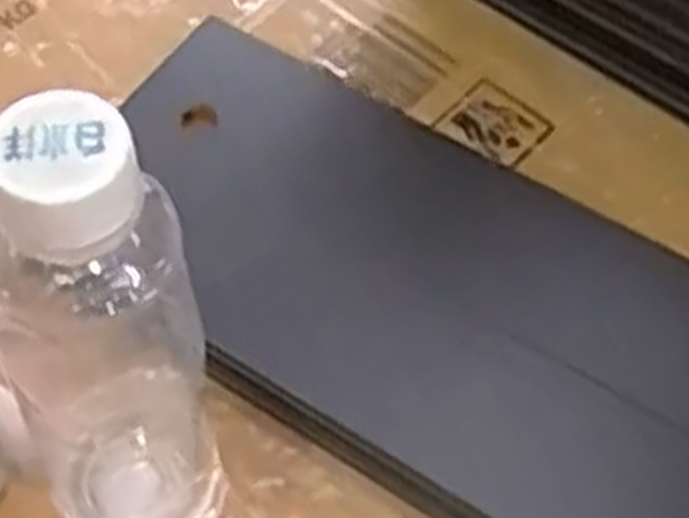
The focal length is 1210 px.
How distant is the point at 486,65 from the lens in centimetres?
51.0

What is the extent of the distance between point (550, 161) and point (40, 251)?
0.273 m

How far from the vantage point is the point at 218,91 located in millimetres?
501

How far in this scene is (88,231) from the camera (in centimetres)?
26.3

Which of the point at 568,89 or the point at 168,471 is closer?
the point at 168,471

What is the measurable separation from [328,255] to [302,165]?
0.054 metres

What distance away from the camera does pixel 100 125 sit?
25.9 cm

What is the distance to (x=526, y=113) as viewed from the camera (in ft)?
1.642

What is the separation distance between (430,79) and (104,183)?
0.274 m

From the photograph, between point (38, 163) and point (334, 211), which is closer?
point (38, 163)

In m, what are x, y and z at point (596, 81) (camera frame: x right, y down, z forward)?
(0.104, -0.073, 0.508)

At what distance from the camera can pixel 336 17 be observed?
52.8cm

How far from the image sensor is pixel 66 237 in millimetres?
262

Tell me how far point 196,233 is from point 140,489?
0.178 m

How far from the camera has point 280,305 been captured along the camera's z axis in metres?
0.584

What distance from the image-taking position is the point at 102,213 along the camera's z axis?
0.260m

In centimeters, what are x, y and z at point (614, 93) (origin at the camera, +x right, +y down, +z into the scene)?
(11.0, -6.8, 50.3)

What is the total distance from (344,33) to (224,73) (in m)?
0.060

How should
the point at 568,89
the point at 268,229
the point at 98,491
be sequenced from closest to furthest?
the point at 98,491 → the point at 568,89 → the point at 268,229

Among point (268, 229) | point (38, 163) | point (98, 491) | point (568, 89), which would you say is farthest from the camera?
point (268, 229)

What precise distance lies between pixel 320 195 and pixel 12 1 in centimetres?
16.1

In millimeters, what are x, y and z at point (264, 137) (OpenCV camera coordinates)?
(-35, -53, 524)

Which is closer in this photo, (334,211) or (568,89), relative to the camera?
(568,89)
